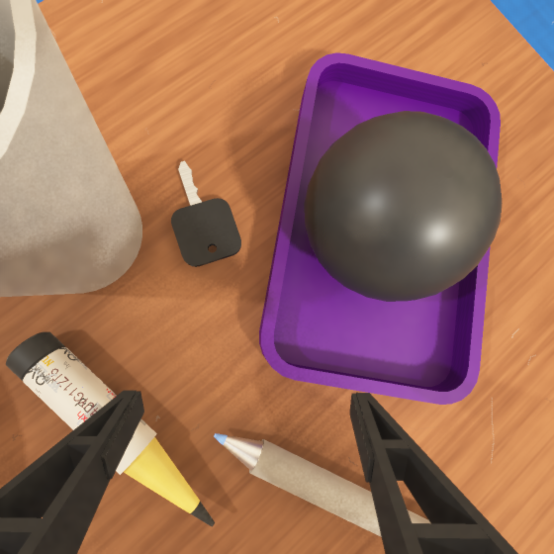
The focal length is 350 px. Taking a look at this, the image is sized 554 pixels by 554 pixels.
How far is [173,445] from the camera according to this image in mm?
144

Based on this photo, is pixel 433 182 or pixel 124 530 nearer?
pixel 433 182

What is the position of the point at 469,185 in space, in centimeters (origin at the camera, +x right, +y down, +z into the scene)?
(5.4, -2.5, 9.7)

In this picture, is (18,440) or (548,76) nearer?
(18,440)

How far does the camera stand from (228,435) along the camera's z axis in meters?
0.140

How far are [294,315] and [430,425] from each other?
79 millimetres

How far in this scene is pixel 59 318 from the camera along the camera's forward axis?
0.478 ft

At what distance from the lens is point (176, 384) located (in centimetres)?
14.7

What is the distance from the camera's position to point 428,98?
0.172 m

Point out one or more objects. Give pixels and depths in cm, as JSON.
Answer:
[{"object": "ball", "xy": [403, 206], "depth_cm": 9.7}, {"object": "tray", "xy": [340, 315], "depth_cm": 15.6}, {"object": "key", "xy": [204, 226], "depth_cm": 15.4}, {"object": "marker", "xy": [87, 397], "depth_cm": 12.8}]

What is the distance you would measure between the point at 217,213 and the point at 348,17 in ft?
0.413

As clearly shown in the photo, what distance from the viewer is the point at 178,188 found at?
0.159 meters

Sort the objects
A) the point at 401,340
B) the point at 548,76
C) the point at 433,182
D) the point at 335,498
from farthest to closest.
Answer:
the point at 548,76, the point at 401,340, the point at 335,498, the point at 433,182

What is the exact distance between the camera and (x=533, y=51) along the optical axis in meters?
0.190

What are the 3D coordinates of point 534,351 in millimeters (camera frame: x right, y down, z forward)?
(123, 36, 166)

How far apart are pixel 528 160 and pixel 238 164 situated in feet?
0.488

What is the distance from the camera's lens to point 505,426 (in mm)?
160

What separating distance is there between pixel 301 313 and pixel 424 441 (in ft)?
0.260
